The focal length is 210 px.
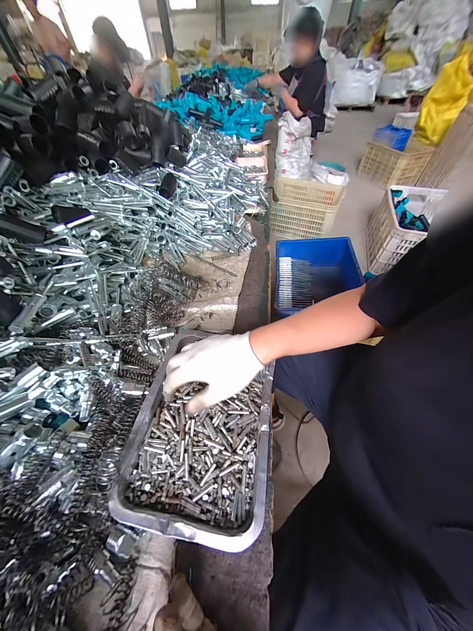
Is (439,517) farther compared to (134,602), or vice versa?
(134,602)

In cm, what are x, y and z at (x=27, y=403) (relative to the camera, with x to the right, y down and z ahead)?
(-29.4, 12.3, 28.9)

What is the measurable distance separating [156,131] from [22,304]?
63.8cm

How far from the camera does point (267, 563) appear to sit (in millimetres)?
223

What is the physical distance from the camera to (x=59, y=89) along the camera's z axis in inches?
18.66

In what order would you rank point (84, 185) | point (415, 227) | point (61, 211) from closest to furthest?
1. point (61, 211)
2. point (84, 185)
3. point (415, 227)

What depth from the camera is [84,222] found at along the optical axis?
0.430 metres

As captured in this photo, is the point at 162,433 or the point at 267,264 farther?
the point at 267,264

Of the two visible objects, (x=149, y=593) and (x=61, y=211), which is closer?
(x=149, y=593)

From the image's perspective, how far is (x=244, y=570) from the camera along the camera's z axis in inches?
8.71

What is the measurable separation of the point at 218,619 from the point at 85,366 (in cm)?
33.6

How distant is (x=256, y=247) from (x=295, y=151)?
1.612 meters

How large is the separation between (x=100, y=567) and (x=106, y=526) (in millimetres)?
32

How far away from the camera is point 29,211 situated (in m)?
0.416

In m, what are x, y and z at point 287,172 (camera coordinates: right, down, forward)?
(0.422, -1.196, 1.714)

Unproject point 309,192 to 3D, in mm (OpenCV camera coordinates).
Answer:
(606, -1030, 1715)

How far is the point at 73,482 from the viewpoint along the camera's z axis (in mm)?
242

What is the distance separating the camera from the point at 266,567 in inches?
8.72

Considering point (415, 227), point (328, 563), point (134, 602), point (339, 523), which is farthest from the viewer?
point (415, 227)

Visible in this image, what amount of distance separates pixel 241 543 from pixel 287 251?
86.7 centimetres

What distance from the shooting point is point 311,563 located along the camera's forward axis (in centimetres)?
30.4

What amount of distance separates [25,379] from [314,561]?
1.649ft

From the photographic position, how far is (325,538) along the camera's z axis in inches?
12.85
